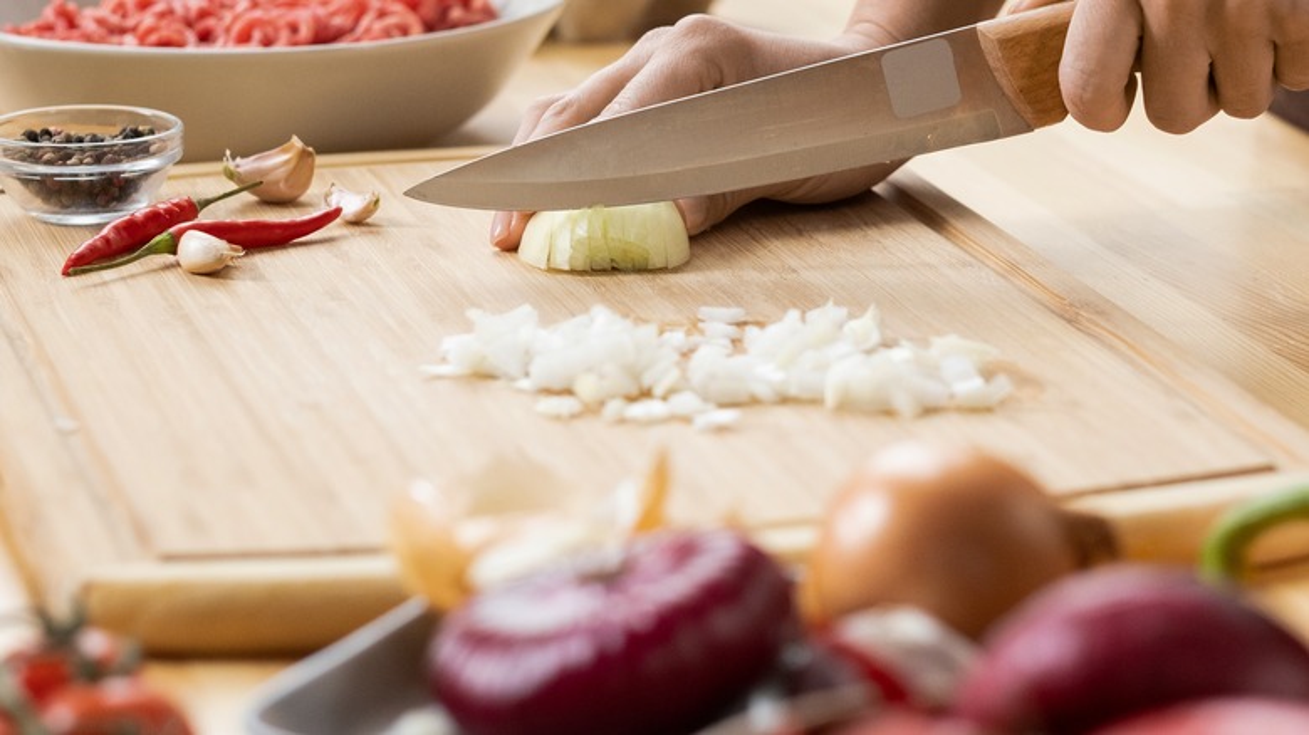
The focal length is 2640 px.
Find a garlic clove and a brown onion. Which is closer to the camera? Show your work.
Garlic clove: pixel (276, 172), depth ~ 109.8 cm
Brown onion: pixel (943, 537), depth ~ 70.2 cm
Comparison: 70.2 < 109.8
Closer: brown onion
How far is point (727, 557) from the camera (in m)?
0.656
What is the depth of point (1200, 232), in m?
1.131
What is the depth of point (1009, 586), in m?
0.706
